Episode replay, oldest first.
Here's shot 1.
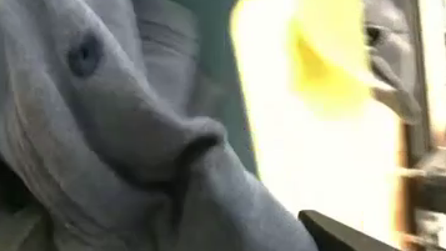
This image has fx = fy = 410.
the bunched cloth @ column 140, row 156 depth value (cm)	8.6
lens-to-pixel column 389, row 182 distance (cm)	61.3
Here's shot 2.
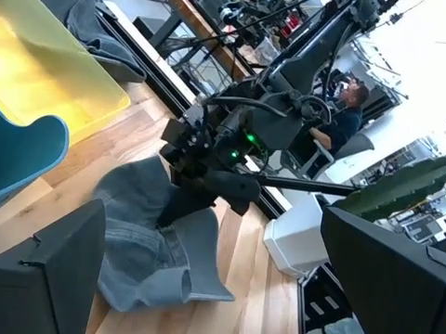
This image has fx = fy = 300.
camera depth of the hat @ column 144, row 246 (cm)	35.6
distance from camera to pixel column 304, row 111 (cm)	36.2
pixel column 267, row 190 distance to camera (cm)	79.2
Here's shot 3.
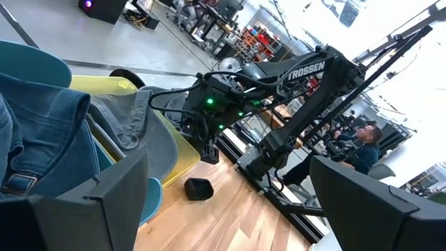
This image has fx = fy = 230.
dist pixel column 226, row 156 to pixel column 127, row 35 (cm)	350.7
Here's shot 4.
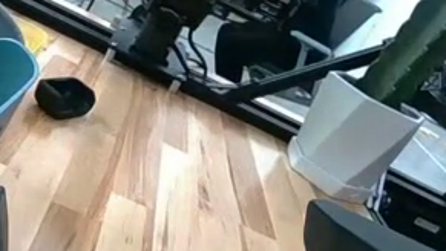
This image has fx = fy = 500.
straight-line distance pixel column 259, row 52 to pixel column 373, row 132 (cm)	209.2
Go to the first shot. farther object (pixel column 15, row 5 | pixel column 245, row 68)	pixel column 245, row 68
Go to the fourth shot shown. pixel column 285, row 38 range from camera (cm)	272.9
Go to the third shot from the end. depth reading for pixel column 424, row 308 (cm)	6.7
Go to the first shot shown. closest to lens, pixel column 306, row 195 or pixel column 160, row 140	pixel column 160, row 140
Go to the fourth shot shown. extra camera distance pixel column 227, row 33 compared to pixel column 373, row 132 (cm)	198.7
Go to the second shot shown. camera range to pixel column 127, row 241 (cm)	34.1
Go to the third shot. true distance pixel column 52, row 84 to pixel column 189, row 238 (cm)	32.9
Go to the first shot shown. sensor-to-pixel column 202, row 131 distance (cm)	8.7
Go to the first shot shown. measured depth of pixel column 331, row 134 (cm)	50.1
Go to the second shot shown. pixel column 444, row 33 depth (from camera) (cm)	420.3
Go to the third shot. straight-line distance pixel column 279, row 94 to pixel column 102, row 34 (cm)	321.2
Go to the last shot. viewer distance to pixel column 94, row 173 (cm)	44.5
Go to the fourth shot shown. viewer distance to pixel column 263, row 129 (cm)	82.1
